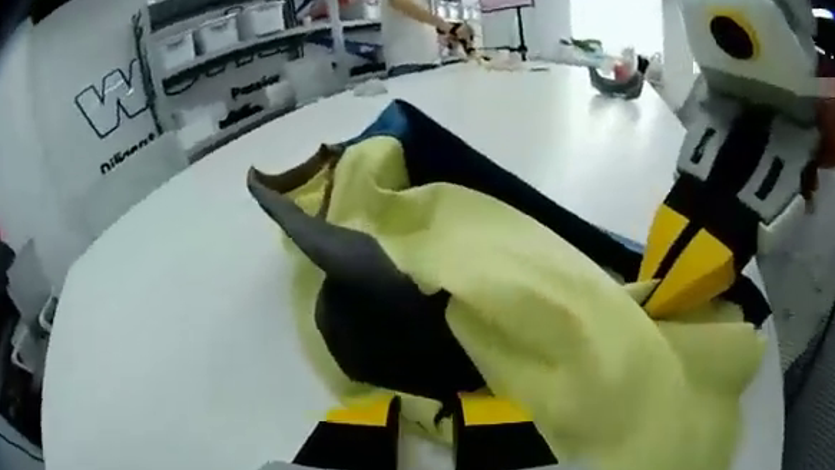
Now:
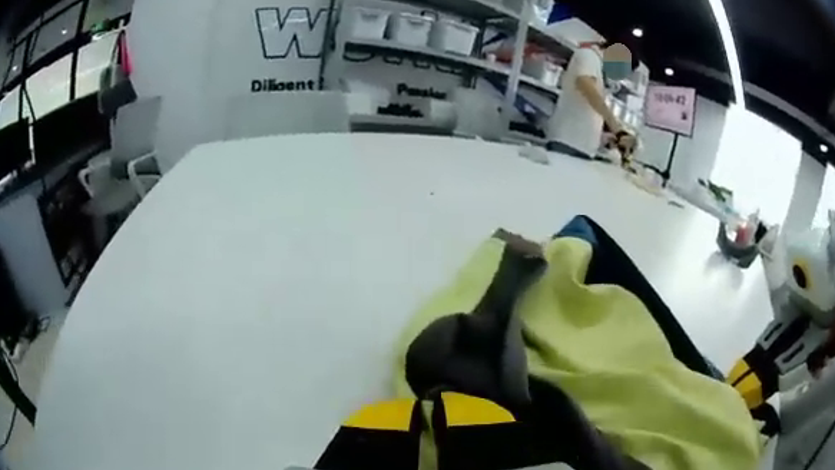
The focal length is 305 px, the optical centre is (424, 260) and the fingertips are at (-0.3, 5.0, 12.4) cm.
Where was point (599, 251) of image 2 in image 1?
[414, 143]
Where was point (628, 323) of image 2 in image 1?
[470, 223]
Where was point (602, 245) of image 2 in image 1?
[419, 135]
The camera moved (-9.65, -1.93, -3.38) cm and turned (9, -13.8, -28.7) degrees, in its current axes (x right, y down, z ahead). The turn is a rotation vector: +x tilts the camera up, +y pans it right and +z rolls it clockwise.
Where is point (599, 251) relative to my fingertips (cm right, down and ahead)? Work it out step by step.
In image 1: (414, 143)
Lens distortion: too large to triangulate
Estimated depth ≈ 26.7 cm
Right of the camera ≈ 17.4 cm
Down from the camera ≈ -0.9 cm
From the fingertips = (right, down, depth) − fingertips = (17.4, -0.9, 26.7) − (-0.3, 5.0, 12.4) = (17.7, -5.9, 14.3) cm
Is that point where the fingertips would close? no
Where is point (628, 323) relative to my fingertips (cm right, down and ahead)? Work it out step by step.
In image 1: (470, 223)
Lens distortion: too large to triangulate
Estimated depth ≈ 20.4 cm
Right of the camera ≈ 16.6 cm
Down from the camera ≈ 5.1 cm
From the fingertips = (right, down, depth) − fingertips = (16.6, 5.1, 20.4) − (-0.3, 5.0, 12.4) = (16.9, 0.1, 8.0) cm
Is that point where the fingertips would close? no
